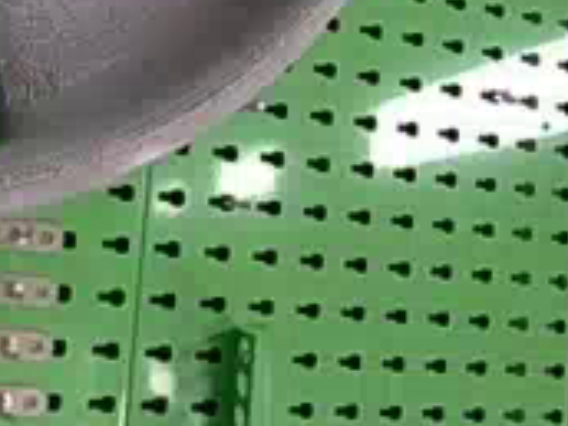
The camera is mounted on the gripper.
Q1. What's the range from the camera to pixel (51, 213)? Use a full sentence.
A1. Pixel (51, 213) sits 64.2 centimeters from the camera.

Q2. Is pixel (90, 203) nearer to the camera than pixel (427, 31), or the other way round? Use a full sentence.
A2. Comparing pixel (427, 31) and pixel (90, 203), the smaller distance from the camera belongs to pixel (90, 203).

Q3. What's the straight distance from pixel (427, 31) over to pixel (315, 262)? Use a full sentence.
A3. The estimated distance from pixel (315, 262) to pixel (427, 31) is 28.0 centimeters.

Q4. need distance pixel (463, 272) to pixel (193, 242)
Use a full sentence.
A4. Pixel (463, 272) and pixel (193, 242) sit about 29.9 centimeters from each other.

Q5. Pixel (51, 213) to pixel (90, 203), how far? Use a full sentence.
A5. The estimated distance from pixel (90, 203) to pixel (51, 213) is 3.8 centimeters.

